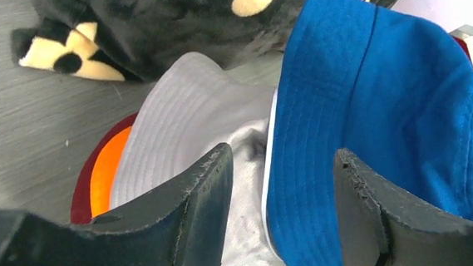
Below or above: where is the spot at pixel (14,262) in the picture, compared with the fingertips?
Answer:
below
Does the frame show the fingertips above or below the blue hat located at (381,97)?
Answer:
below
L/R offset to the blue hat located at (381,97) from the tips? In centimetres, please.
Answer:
6.3 cm right
